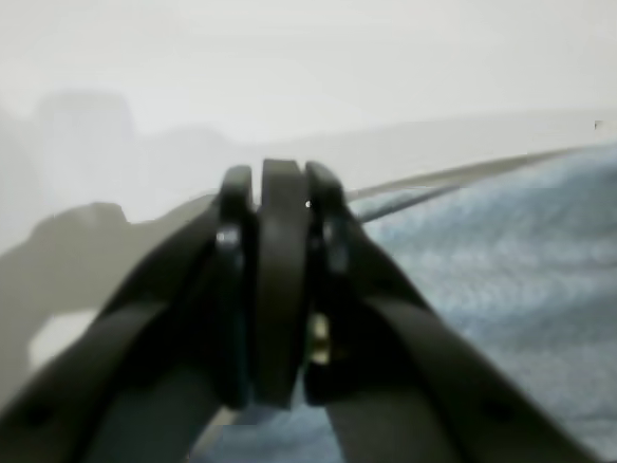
deeper of the spot at [30, 338] and the spot at [550, 40] = spot at [550, 40]
sensor-to-spot at [450, 180] distance (centimeters) = 26.0
viewer distance to the spot at [451, 454] (centimeters) = 6.1
